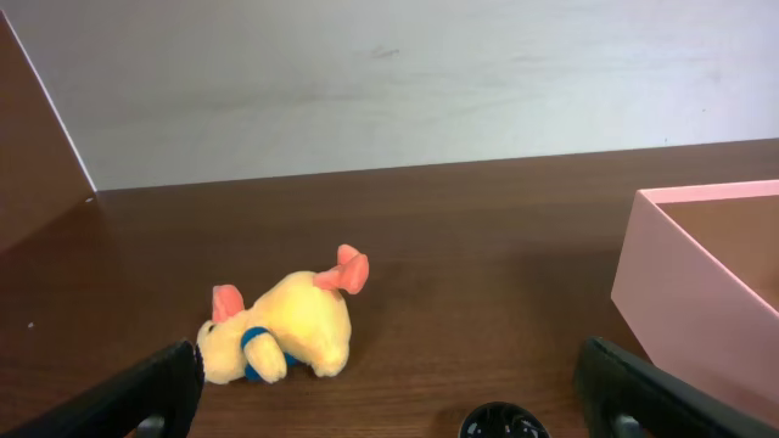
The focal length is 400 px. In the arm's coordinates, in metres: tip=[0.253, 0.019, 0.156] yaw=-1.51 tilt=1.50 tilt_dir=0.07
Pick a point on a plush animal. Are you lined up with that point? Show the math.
Plush animal: at (293, 329)
Going straight down, the gripper lands: below the picture
Offset right in the picture ~ -0.082 m
Offset up in the picture ~ 0.140 m
Picture right, in the arm's axes = (cos(yaw), sin(yaw)) = (cos(-1.51), sin(-1.51)) = (0.061, -0.998)
Picture up, in the arm's axes = (-sin(yaw), cos(yaw)) = (0.998, 0.061)
Move = offset right * picture right + offset up * picture up = -0.082 * (0.061, -0.998) + 0.140 * (0.998, 0.061) = (0.135, 0.090) m
Goal = tip + move = (0.253, 0.019) + (0.135, 0.090) = (0.388, 0.109) m
Length of the move = sqrt(0.135**2 + 0.090**2) = 0.162 m
Lined up (within 0.02 m)? 0.162 >= 0.02, so no
